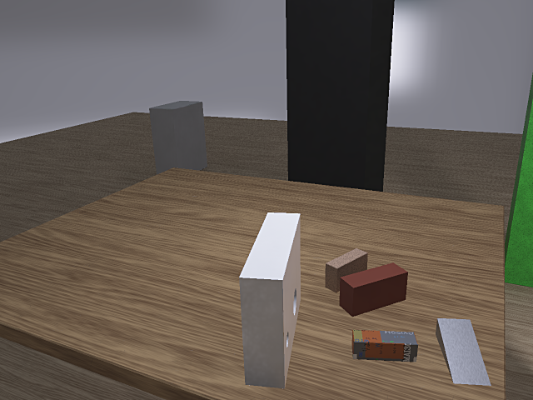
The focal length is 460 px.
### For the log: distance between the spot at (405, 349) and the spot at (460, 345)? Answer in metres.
0.075

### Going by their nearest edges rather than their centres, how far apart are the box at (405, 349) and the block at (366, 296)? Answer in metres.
0.069

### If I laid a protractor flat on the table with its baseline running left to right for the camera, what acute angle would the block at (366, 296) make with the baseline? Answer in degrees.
25

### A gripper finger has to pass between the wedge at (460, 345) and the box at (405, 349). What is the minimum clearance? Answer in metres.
0.037

